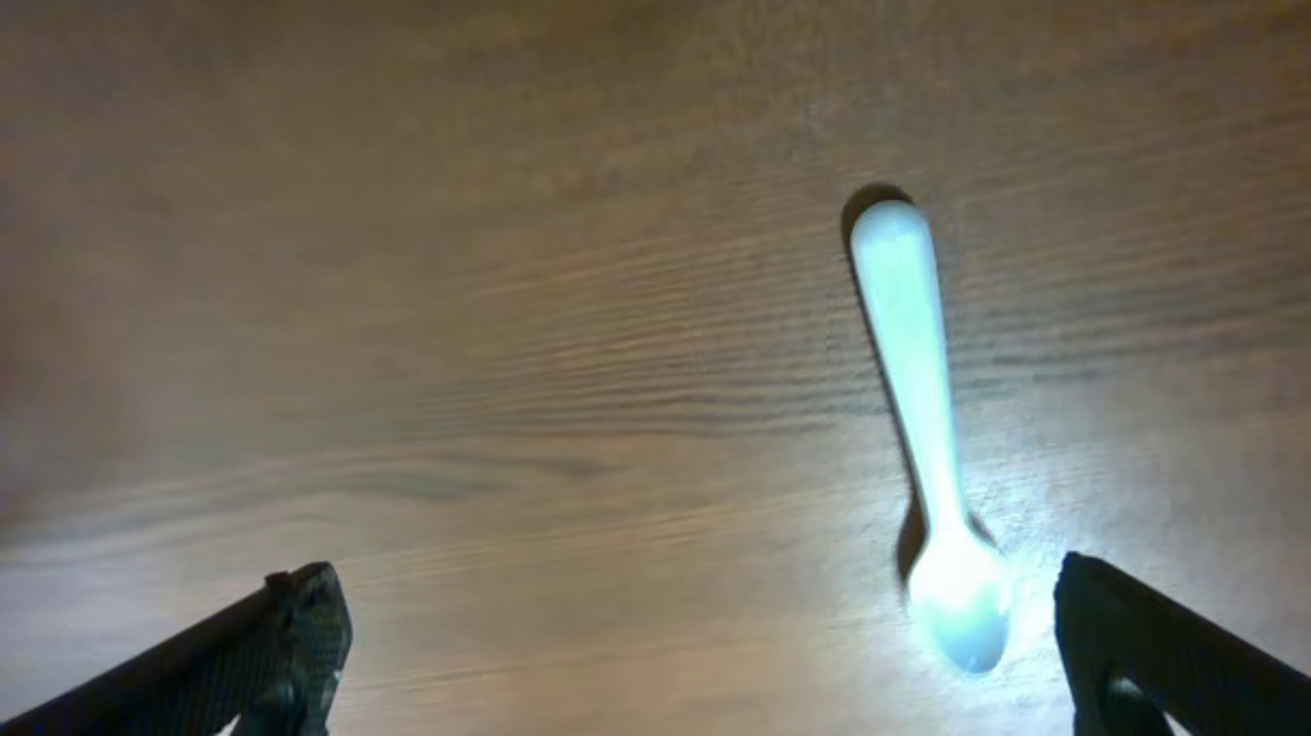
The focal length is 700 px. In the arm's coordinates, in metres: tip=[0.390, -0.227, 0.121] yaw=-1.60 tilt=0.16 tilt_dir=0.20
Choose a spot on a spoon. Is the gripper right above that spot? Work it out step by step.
Spoon: at (959, 582)
Going straight down, the gripper lands at: (700, 346)
Gap right in the image: about 0.085 m
Gap up in the image: about -0.076 m
Image right, in the arm's axes = (cos(yaw), sin(yaw)) = (cos(-1.60), sin(-1.60)) = (-0.029, -1.000)
Image up, in the arm's axes = (-sin(yaw), cos(yaw)) = (1.000, -0.029)
Move = gap right * image right + gap up * image up = 0.085 * (-0.029, -1.000) + (-0.076) * (1.000, -0.029) = (-0.078, -0.083) m
Goal = tip + move = (0.390, -0.227) + (-0.078, -0.083) = (0.312, -0.310) m
Length of the move = sqrt((-0.078)^2 + (-0.083)^2) = 0.114 m
Lined up (within 0.02 m)? 0.114 >= 0.02, so no
